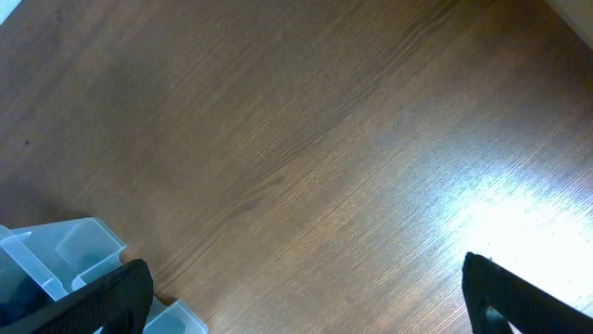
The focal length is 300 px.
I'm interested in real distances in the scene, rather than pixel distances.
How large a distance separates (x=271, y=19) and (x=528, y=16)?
31.4 centimetres

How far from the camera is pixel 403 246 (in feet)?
1.262

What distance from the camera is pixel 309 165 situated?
39.1cm

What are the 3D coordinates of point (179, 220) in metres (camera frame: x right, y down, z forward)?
(-0.156, 0.074, 0.409)

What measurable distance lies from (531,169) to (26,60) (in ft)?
2.260

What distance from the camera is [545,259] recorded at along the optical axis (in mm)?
371

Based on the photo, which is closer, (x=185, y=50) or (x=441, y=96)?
(x=441, y=96)

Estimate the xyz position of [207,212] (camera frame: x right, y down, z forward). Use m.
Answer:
(-0.117, 0.063, 0.405)

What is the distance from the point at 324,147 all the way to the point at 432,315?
0.849 feet

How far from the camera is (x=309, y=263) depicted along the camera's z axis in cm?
39.7

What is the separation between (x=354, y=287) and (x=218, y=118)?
28.5cm

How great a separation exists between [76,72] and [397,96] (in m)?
0.436

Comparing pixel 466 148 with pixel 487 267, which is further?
pixel 466 148

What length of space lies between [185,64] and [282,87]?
0.438ft

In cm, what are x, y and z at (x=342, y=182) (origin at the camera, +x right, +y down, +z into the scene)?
(6.2, 2.1, 38.8)

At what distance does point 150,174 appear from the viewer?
1.345 ft

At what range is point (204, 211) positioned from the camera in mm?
406

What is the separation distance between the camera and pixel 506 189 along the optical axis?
0.371 meters

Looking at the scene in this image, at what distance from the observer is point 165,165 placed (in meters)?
0.407

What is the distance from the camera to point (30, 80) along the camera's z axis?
1.378ft
